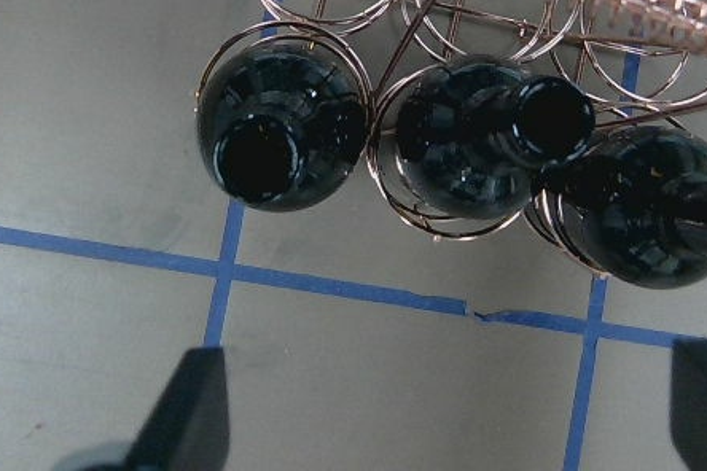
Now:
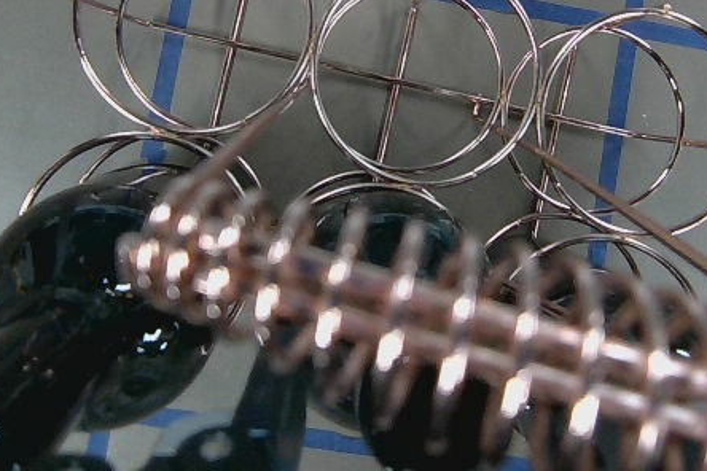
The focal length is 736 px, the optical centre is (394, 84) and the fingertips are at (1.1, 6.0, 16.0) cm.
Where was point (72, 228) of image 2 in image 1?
[258, 69]
